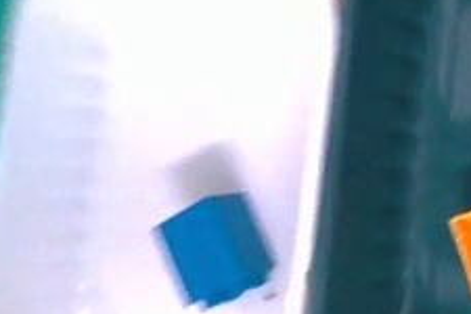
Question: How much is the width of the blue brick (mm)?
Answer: The blue brick: about 41 mm.

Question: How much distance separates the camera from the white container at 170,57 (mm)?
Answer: That's 410 mm.

